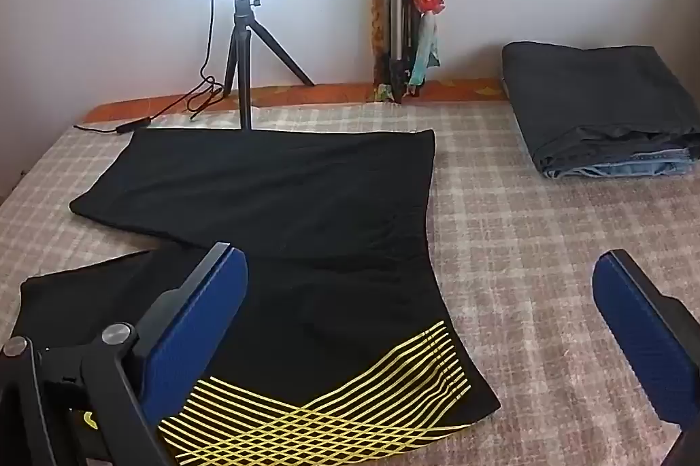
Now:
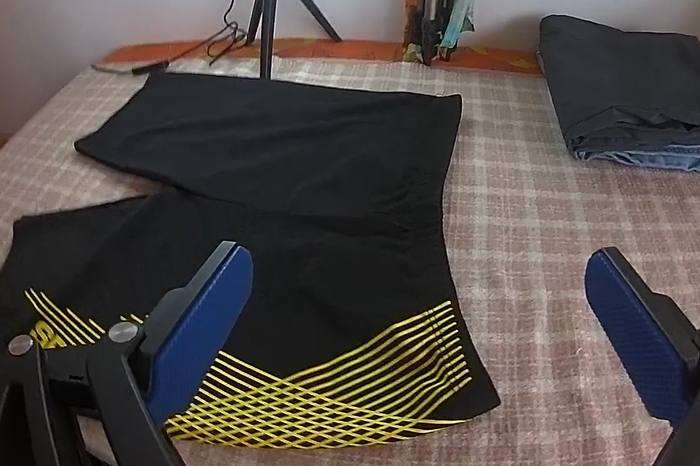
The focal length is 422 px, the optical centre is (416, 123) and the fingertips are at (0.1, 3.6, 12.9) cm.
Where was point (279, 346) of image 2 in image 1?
[293, 378]
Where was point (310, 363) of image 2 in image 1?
[323, 391]
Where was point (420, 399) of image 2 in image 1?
[427, 410]
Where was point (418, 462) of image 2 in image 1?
out of view
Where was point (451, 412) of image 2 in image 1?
[456, 419]
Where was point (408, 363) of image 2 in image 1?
[412, 380]
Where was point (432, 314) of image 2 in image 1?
[429, 334]
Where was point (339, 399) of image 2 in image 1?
[354, 419]
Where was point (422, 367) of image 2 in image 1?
[425, 382]
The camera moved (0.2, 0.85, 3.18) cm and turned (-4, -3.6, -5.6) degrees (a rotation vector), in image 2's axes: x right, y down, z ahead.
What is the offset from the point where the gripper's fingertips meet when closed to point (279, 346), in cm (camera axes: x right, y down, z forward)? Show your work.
Match in image 1: (293, 378)
Lens distortion: too large to triangulate
Depth ≈ 26.6 cm
Right of the camera ≈ -10.1 cm
Down from the camera ≈ 16.3 cm
Offset = (right, down, depth) - fingertips = (-10.1, 16.3, 26.6) - (0.1, 3.6, 12.9) = (-10.2, 12.7, 13.7) cm
Is that point where the fingertips would close? no
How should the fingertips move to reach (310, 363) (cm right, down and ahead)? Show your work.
Match in image 1: (323, 391)
Lens distortion: too large to triangulate
Depth ≈ 25.7 cm
Right of the camera ≈ -7.5 cm
Down from the camera ≈ 17.0 cm
Offset = (right, down, depth) - fingertips = (-7.5, 17.0, 25.7) - (0.1, 3.6, 12.9) = (-7.6, 13.4, 12.8) cm
Is that point where the fingertips would close? no
